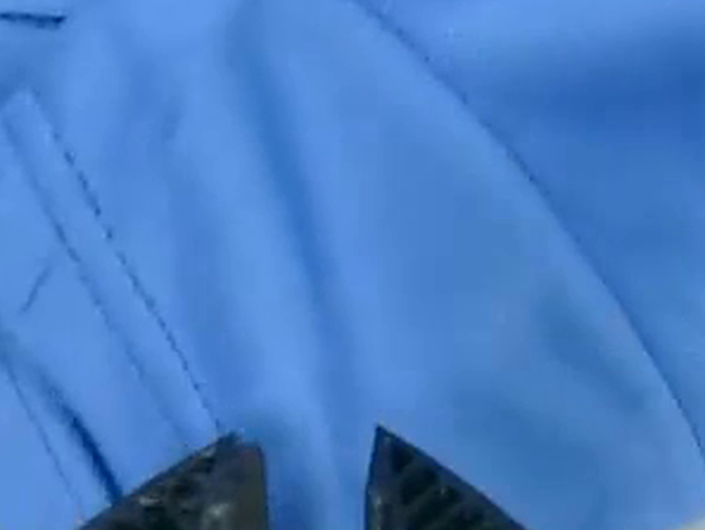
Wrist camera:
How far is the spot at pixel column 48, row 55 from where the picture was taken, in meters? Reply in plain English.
Relative to the camera, the spot at pixel column 48, row 55 sits at a depth of 0.129 m.

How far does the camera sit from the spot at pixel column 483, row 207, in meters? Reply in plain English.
The scene depth at the spot at pixel column 483, row 207 is 0.151 m.

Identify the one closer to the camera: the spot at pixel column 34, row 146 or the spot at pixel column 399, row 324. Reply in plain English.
Of the spot at pixel column 34, row 146 and the spot at pixel column 399, row 324, the one in front from the camera's view is the spot at pixel column 34, row 146.

